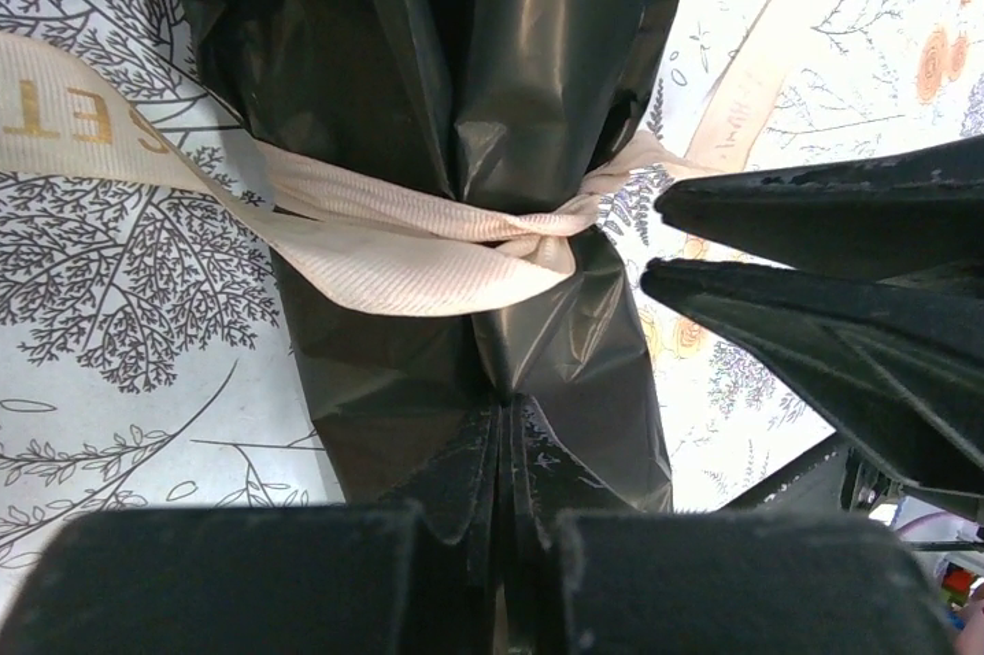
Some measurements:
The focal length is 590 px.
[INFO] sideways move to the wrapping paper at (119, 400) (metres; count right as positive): -0.09
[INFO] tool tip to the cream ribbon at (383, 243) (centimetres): 6
